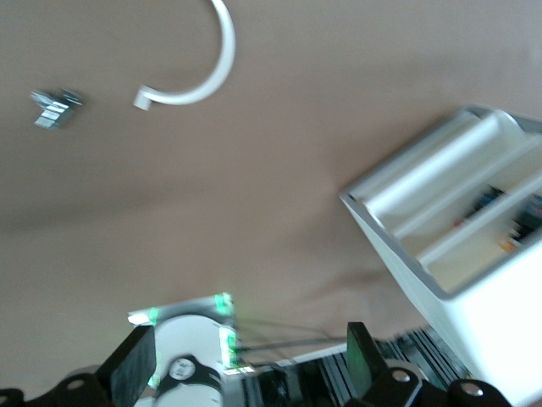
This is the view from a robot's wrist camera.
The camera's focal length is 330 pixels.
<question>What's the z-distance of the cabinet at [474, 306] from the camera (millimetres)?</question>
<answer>354 millimetres from the camera.</answer>
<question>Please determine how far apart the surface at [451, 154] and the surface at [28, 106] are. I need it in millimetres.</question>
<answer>Approximately 605 millimetres.</answer>
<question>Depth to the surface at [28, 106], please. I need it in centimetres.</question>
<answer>Close to 42.4 centimetres.</answer>
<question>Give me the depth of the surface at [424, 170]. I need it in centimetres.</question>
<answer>It's 51.2 centimetres away.</answer>
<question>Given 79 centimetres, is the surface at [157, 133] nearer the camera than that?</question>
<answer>Yes</answer>
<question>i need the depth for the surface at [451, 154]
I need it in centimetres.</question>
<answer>I'd estimate 50.9 centimetres.</answer>
